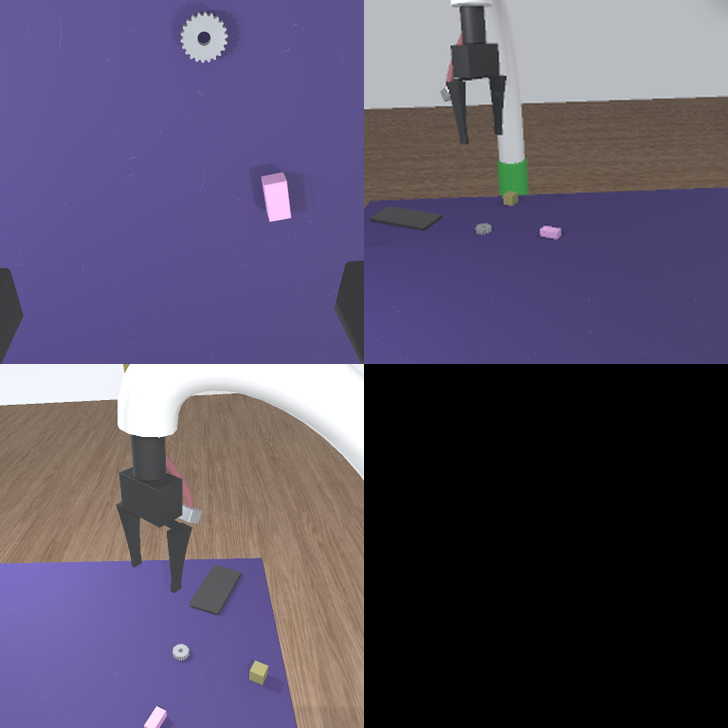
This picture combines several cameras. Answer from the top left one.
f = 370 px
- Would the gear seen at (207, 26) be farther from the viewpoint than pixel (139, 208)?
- No
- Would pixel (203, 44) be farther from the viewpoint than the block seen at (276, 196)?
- No
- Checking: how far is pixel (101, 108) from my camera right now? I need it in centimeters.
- About 30.6 cm
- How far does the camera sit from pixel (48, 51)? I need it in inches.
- About 11.2 in
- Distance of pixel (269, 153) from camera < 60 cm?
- Yes
